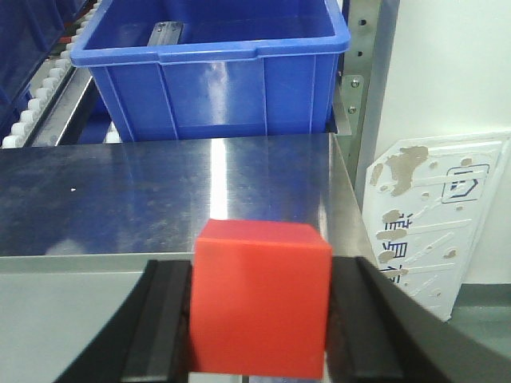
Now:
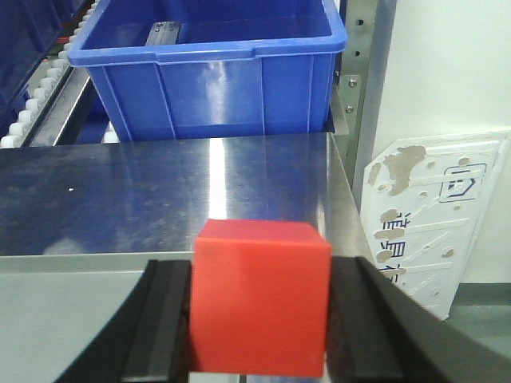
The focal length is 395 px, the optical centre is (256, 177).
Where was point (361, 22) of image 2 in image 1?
[363, 22]
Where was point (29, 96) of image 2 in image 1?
[32, 96]
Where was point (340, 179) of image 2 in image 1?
[342, 180]
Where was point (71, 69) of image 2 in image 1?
[73, 69]
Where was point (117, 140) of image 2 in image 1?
[119, 141]
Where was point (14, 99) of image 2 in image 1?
[17, 99]
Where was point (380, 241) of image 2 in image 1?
[382, 241]
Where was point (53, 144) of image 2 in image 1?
[56, 144]
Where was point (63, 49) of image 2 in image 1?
[65, 49]
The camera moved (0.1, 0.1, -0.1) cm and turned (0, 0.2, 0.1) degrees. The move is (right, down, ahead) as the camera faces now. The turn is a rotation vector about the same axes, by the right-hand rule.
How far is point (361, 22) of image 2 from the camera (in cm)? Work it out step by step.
In image 1: (363, 22)
Lens distortion: small
Without the rotation = (363, 22) rotated by (0, -0.2, -0.1) degrees = (361, 22)
Disparity in x = 361 - 361 = 0 px, too small to triangulate
Depth ~ 64.0 cm
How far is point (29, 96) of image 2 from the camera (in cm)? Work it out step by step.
In image 1: (32, 96)
Lens distortion: small
Without the rotation = (32, 96) rotated by (0, -0.2, -0.1) degrees = (30, 96)
Disparity in x = 30 - 29 = 1 px, too small to triangulate
Depth ~ 80.7 cm
